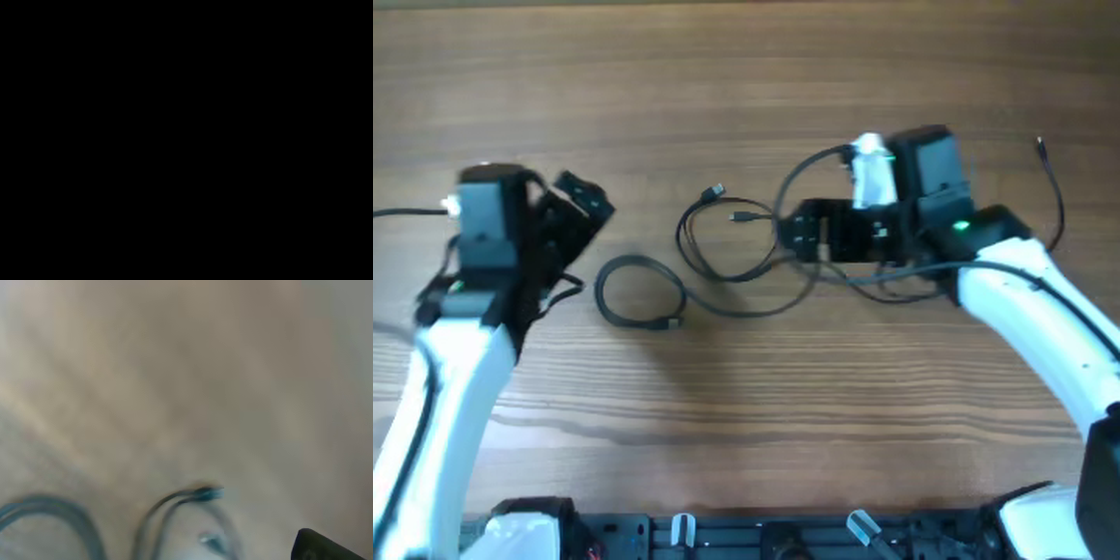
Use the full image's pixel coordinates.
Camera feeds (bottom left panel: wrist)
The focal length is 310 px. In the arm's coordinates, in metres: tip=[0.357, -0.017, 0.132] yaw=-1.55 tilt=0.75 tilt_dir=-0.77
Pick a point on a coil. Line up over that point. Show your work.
Coil: at (91, 531)
Spot straight below the gripper: (27, 485)
Offset right in the image: about 0.048 m
Offset up in the image: about -0.039 m
Image right, in the arm's axes = (cos(yaw), sin(yaw)) = (cos(-1.55), sin(-1.55)) = (0.021, -1.000)
Image up, in the arm's axes = (-sin(yaw), cos(yaw)) = (1.000, 0.021)
Move = offset right * image right + offset up * image up = 0.048 * (0.021, -1.000) + (-0.039) * (1.000, 0.021) = (-0.038, -0.049) m
Target = tip + move = (0.357, -0.017) + (-0.038, -0.049) = (0.319, -0.066) m
Length of the move = sqrt((-0.038)^2 + (-0.049)^2) = 0.062 m
Already lined up (within 0.02 m)? 0.062 >= 0.02, so no
